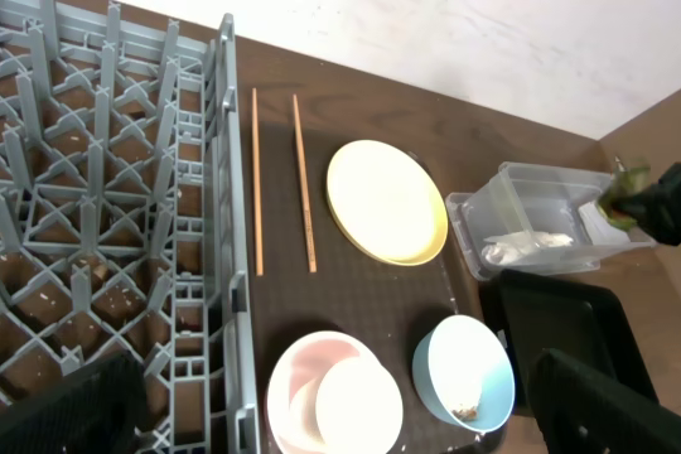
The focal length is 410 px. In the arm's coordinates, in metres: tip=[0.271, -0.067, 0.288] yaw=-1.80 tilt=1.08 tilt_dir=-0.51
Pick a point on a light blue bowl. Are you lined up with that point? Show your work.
Light blue bowl: at (463, 342)
Spot straight below the gripper: (159, 442)
Gap right in the picture: about 0.312 m
Gap up in the picture: about 0.116 m
Picture right, in the arm's axes = (cos(yaw), sin(yaw)) = (cos(-1.80), sin(-1.80)) = (-0.227, -0.974)
Picture up, in the arm's axes = (-sin(yaw), cos(yaw)) = (0.974, -0.227)
Move = gap right * picture right + gap up * picture up = 0.312 * (-0.227, -0.974) + 0.116 * (0.974, -0.227) = (0.042, -0.330) m
New position = tip + move = (0.271, -0.067) + (0.042, -0.330) = (0.313, -0.397) m
Length of the move = sqrt(0.042^2 + (-0.330)^2) = 0.333 m
Lined up (within 0.02 m)? 0.333 >= 0.02, so no
